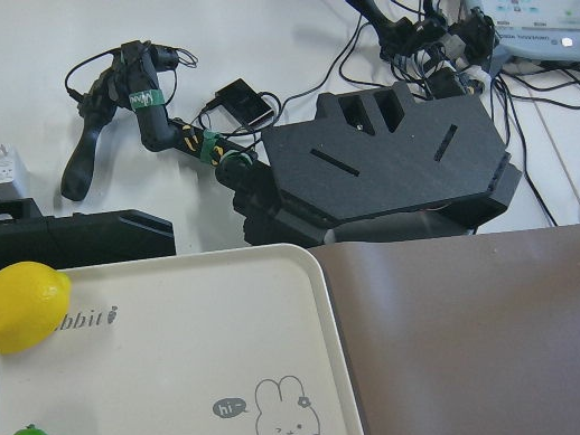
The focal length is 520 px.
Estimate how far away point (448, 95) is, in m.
0.61
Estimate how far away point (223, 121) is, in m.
0.69
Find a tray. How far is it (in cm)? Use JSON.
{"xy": [188, 388], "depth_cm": 44.4}
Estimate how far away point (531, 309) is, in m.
0.49
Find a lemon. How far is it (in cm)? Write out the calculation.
Location: (17, 308)
Edge pixels: (17, 263), (17, 351)
Span in pixels = 351 - 263 = 88 px
Physical span ~ 7.2 cm
Depth = focal length * physical span / span in pixels = 520 * 7.2 / 88 = 42.5 cm
